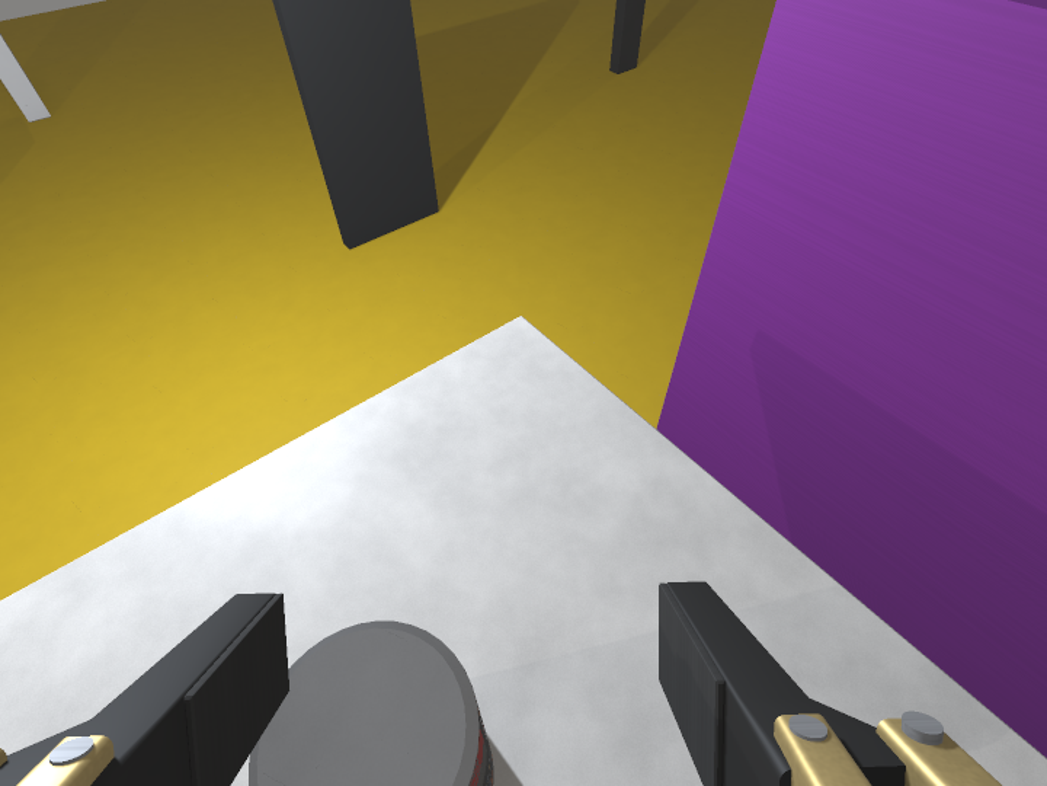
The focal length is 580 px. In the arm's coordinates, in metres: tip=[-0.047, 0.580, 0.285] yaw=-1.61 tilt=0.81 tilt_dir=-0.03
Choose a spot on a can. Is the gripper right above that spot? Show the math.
Can: at (375, 715)
Where the gripper would land if lowered vertically: (503, 767)
Error right in the picture ≈ -0.038 m
Error up in the picture ≈ 0.002 m
Picture right, in the arm's axes = (cos(yaw), sin(yaw)) = (cos(-1.61), sin(-1.61)) = (-0.039, -0.999)
Picture up, in the arm's axes = (-sin(yaw), cos(yaw)) = (0.999, -0.039)
Move = error right · picture right + error up · picture up = -0.038 · (-0.039, -0.999) + 0.002 · (0.999, -0.039) = (0.003, 0.038) m
New position = tip + move = (-0.047, 0.580) + (0.003, 0.038) = (-0.044, 0.618) m
Length of the move = √(0.003² + 0.038²) = 0.038 m
Lined up (within 0.02 m)? 0.038 ≥ 0.02, so no
